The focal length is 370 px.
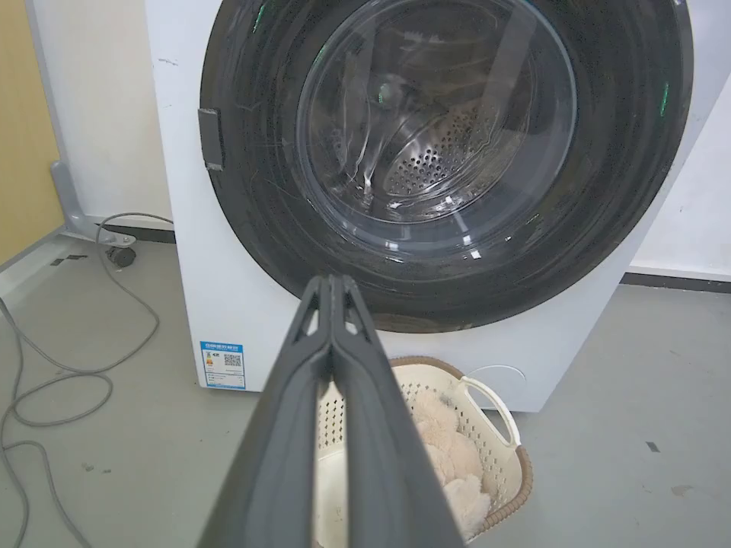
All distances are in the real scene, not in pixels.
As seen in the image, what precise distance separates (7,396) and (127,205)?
1.889ft

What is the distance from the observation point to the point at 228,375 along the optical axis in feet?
2.029

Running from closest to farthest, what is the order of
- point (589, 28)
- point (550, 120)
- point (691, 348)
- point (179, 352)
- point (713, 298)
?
point (589, 28) → point (550, 120) → point (179, 352) → point (691, 348) → point (713, 298)

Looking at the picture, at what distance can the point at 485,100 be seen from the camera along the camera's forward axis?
432 millimetres

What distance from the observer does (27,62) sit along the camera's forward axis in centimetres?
74.1

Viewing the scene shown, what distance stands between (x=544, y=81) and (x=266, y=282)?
0.416 metres

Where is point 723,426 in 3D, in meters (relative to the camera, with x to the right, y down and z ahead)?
(0.713, 0.305, 0.755)

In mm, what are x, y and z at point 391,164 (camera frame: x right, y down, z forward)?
(33, -141, 481)

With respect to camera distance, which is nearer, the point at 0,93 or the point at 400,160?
the point at 400,160

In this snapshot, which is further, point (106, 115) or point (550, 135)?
point (106, 115)

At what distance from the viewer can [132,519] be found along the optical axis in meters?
0.485

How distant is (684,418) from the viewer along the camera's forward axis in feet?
2.513

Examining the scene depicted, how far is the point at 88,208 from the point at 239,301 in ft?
2.630

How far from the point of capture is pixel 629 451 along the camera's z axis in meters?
0.686

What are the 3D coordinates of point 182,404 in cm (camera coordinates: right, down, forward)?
(-32.5, 23.3, 64.2)

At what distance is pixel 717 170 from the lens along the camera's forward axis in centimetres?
100.1

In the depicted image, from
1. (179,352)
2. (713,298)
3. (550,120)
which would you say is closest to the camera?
(550,120)

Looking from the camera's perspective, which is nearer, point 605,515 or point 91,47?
point 605,515

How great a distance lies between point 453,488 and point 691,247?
45.70 inches

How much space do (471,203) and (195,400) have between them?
0.571 m

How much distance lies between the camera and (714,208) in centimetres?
106.5

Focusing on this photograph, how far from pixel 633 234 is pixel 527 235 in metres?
0.144

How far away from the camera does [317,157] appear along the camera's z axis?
1.490 ft
